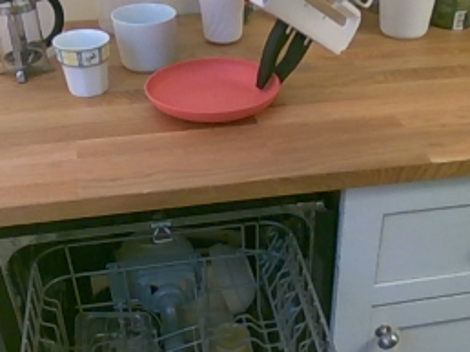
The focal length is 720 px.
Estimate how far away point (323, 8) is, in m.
1.048
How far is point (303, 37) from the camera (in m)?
1.065
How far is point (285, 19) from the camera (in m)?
1.016
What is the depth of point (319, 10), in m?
1.043
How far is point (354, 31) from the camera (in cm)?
109.9
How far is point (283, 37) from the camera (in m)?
1.039
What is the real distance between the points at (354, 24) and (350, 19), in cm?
1.1
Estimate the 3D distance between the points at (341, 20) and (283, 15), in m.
0.117
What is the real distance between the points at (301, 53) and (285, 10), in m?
0.085
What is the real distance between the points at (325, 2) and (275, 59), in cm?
10.8
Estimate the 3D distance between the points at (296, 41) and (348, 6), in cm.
9.2
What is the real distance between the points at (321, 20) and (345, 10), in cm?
4.5
